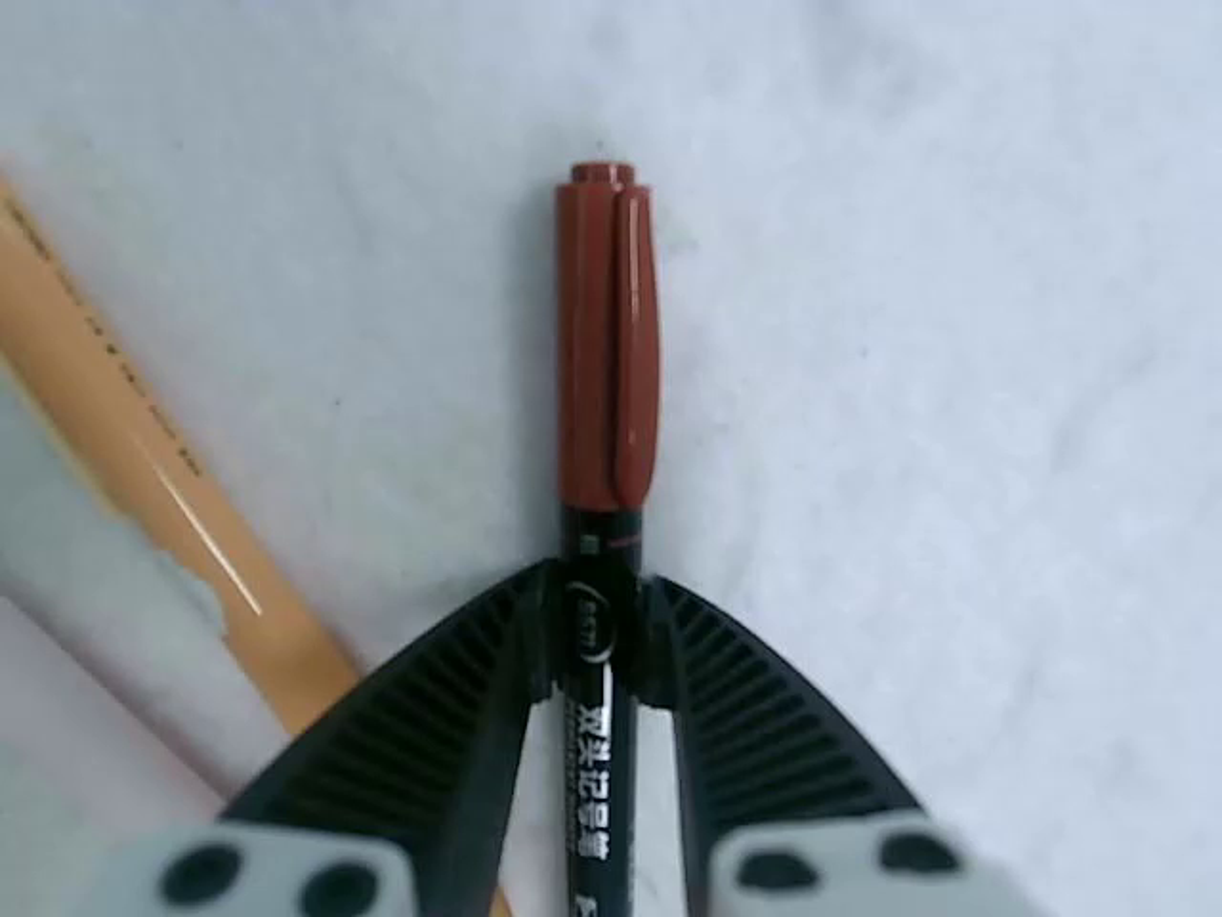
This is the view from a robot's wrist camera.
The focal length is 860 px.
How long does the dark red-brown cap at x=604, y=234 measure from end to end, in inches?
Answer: 1.8
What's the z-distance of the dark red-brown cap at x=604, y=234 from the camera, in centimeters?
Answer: 11.1
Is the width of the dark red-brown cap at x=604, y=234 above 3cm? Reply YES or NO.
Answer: NO
